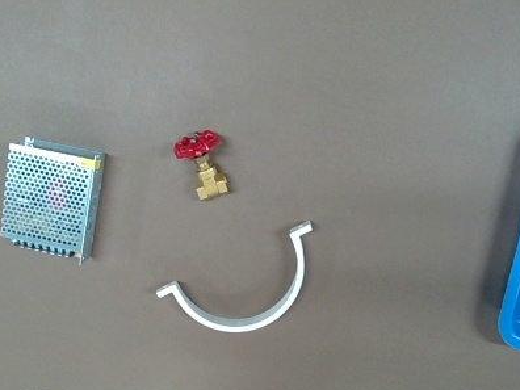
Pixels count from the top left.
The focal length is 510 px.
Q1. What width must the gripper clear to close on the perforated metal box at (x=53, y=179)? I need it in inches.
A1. 4.2 in, roughly.

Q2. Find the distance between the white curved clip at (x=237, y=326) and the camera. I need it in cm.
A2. The white curved clip at (x=237, y=326) sits about 61.0 cm away.

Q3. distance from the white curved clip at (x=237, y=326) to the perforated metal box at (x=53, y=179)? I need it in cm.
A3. Roughly 27.2 cm in a straight line.

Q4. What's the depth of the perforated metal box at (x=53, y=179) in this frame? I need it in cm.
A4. It's roughly 57.3 cm from the lens.

